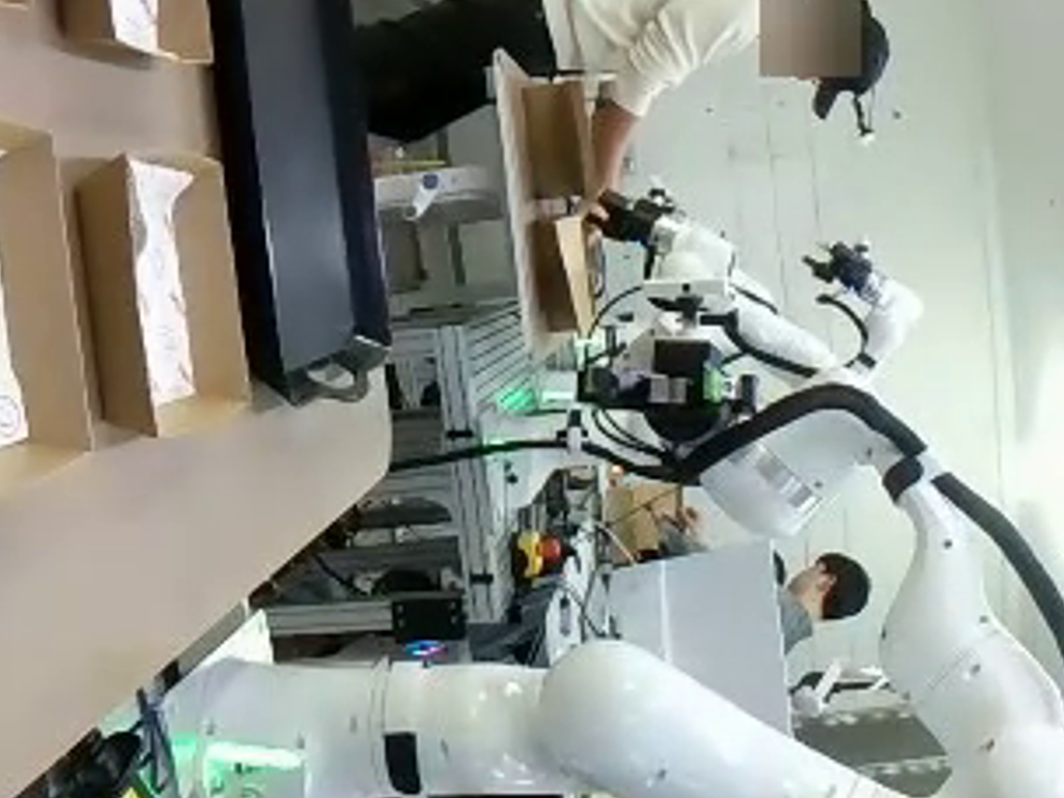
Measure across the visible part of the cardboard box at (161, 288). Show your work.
Actual size ≈ 15.6 cm
Edge pixels: (144, 154), (181, 435)
Size in pixels = √((181 − 144)² + (435 − 154)²) = 283 px
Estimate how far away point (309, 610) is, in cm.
258.6
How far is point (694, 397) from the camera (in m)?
1.094
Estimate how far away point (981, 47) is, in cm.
452.6
